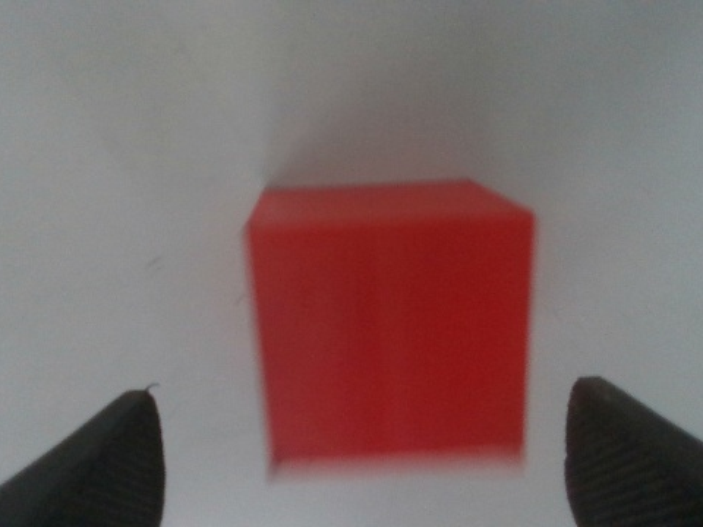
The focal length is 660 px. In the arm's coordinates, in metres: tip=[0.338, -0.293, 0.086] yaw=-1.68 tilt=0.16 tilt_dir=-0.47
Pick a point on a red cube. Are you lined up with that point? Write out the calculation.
Red cube: pixel (385, 330)
Spot straight below the gripper: (360, 377)
Gap right in the image: about 0.005 m
Gap up in the image: about 0.010 m
Image right, in the arm's axes = (cos(yaw), sin(yaw)) = (cos(-1.68), sin(-1.68)) = (-0.109, -0.994)
Image up, in the arm's axes = (-sin(yaw), cos(yaw)) = (0.994, -0.109)
Move = gap right * image right + gap up * image up = 0.005 * (-0.109, -0.994) + 0.010 * (0.994, -0.109) = (0.009, -0.006) m
Goal = tip + move = (0.338, -0.293) + (0.009, -0.006) = (0.347, -0.299) m
Distance to move = sqrt(0.009^2 + (-0.006)^2) = 0.011 m
Lined up (within 0.02 m)? 0.011 < 0.02, so yes
